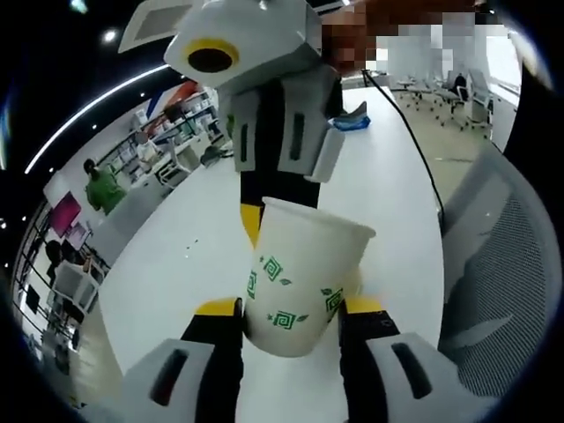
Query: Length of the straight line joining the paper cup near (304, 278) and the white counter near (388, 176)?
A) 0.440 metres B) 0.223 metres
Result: A
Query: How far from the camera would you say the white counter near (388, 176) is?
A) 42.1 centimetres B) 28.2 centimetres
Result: A
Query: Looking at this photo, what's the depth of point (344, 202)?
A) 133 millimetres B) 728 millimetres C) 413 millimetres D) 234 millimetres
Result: C
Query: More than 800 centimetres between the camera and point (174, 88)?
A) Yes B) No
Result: B
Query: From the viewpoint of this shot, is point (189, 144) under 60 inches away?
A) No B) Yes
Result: A
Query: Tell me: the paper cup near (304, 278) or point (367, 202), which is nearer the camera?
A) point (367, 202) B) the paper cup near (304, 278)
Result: B
